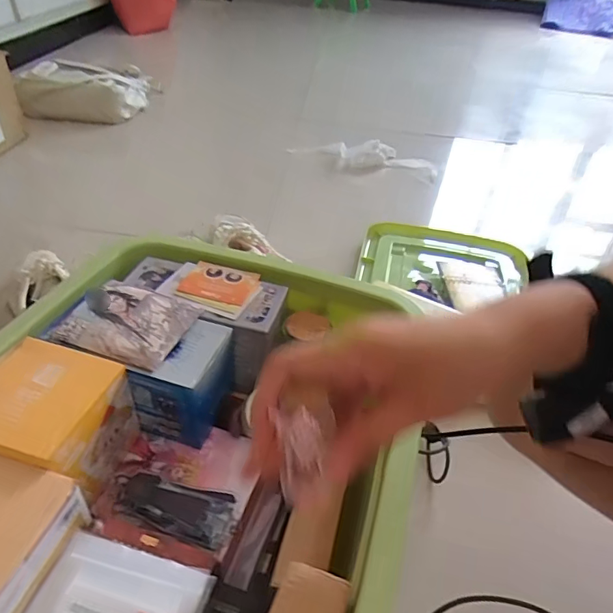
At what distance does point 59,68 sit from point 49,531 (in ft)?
5.157

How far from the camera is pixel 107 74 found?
4.924ft

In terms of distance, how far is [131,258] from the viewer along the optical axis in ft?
1.603

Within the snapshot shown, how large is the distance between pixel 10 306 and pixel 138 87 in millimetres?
1041

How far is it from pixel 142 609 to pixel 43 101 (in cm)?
155.0

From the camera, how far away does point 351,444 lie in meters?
0.231

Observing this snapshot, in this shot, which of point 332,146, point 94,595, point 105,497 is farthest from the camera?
point 332,146

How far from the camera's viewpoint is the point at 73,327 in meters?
0.394

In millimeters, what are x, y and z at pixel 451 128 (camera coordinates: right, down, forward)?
(661, -812, 2147)

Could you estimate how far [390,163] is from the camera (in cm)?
131.3

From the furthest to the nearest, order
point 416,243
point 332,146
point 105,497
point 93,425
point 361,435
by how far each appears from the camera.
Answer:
point 332,146 → point 416,243 → point 105,497 → point 93,425 → point 361,435

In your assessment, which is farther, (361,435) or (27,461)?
(27,461)

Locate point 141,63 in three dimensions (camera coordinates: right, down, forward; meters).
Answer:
(-0.739, -1.088, 2.107)

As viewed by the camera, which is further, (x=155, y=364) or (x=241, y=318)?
(x=241, y=318)

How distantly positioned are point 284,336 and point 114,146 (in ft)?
4.535

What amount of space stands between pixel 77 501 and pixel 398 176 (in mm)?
1233

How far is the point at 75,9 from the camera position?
2.319 m

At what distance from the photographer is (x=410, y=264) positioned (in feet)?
3.351

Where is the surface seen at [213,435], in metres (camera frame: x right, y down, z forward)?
(-0.084, 0.117, 0.428)

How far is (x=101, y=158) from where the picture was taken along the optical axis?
5.131 ft

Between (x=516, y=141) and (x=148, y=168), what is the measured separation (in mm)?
1812

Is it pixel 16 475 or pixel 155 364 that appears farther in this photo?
pixel 155 364

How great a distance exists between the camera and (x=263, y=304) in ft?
1.471
